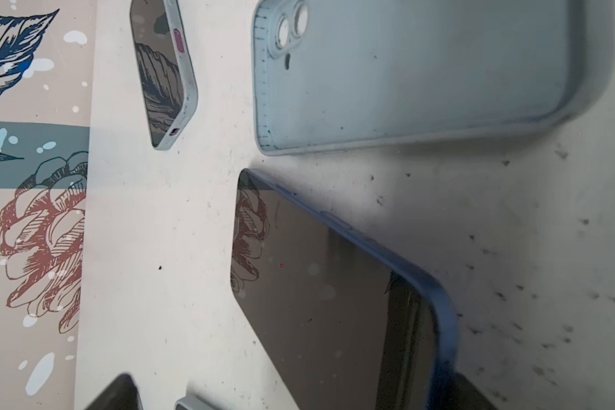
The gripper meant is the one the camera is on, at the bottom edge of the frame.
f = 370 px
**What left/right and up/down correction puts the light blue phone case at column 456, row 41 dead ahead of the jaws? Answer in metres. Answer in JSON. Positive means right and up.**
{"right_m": 0.055, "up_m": 0.071}

